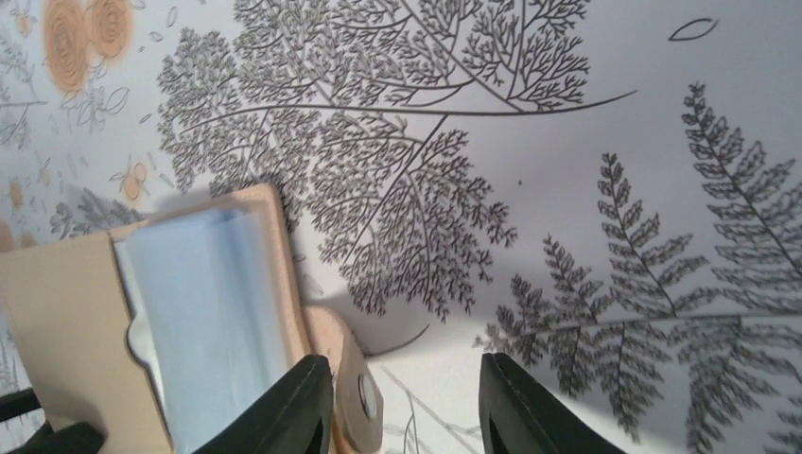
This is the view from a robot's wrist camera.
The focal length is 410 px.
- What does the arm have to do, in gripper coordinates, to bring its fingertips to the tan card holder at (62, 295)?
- 0.150 meters left; 0.028 meters down; 0.068 meters forward.
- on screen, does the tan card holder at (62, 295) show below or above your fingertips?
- Above.
